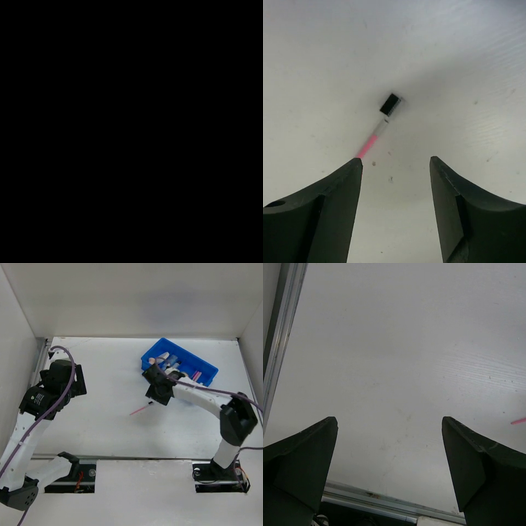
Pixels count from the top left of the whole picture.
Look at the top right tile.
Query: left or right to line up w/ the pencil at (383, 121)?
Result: left
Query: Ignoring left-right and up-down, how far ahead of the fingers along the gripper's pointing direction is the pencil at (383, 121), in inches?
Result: 3.0 inches
